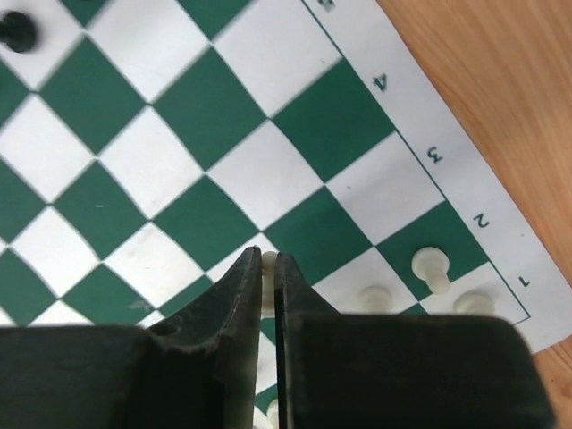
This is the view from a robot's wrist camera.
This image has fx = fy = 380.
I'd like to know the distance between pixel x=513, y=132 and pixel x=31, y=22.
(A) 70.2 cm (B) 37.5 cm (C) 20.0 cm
(C)
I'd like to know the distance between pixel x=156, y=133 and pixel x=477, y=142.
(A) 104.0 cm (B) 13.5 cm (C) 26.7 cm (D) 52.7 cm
(B)
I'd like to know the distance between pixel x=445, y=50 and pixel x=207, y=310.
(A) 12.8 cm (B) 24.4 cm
(A)
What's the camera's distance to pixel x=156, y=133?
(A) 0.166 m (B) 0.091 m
(A)
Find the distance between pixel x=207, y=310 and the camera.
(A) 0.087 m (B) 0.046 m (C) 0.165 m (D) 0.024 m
(A)
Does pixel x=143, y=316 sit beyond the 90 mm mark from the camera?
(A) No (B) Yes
(B)
